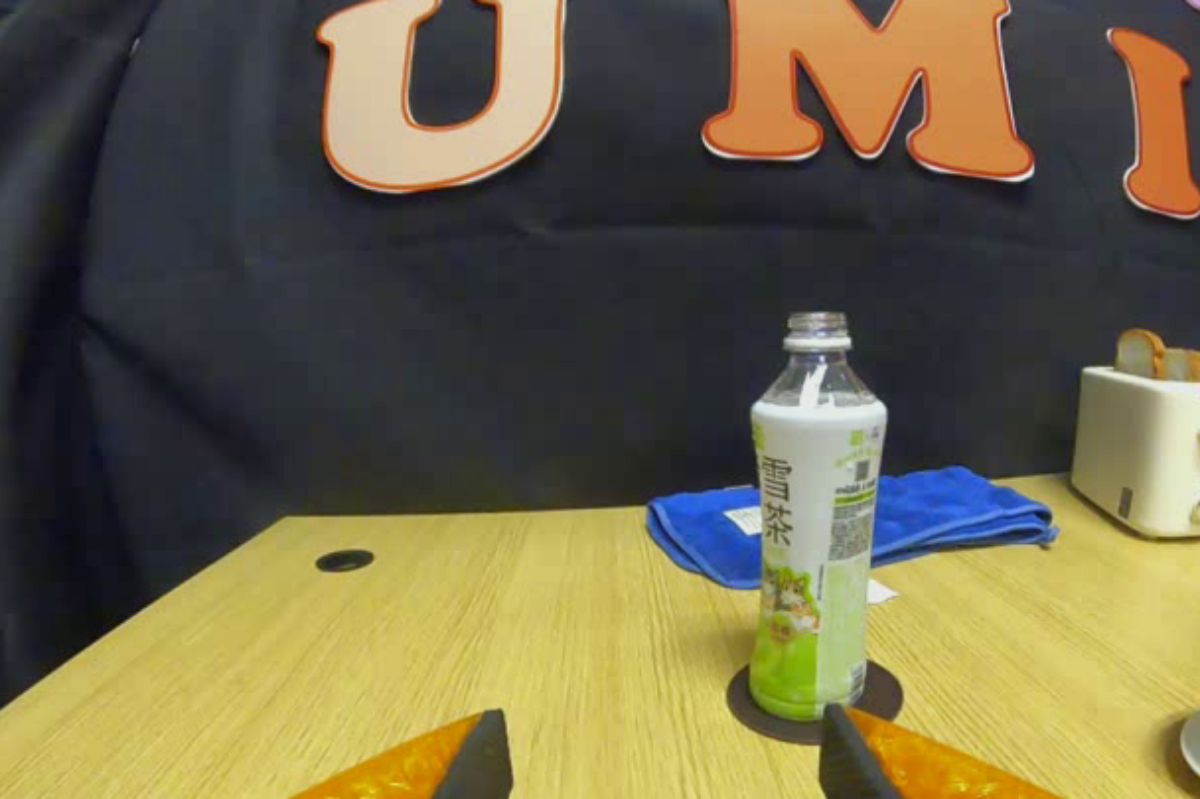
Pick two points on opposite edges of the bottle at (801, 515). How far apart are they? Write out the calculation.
Physical span ≈ 5.2 cm
Edges: (762, 515), (872, 516)
Span in the image = sqrt((872 - 762)^2 + (516 - 515)^2) = 110 px
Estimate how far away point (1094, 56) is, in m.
0.526
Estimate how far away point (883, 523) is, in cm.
56.3
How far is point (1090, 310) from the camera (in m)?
0.662
